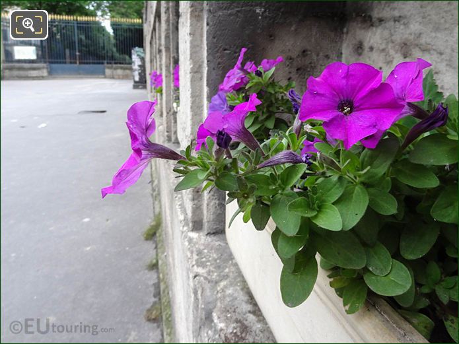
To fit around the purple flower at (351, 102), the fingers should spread 68mm.
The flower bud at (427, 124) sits 414mm from the camera.
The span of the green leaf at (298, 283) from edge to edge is 26mm.
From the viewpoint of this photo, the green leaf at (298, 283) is 443mm away.
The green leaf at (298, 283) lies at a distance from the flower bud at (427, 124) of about 146mm.
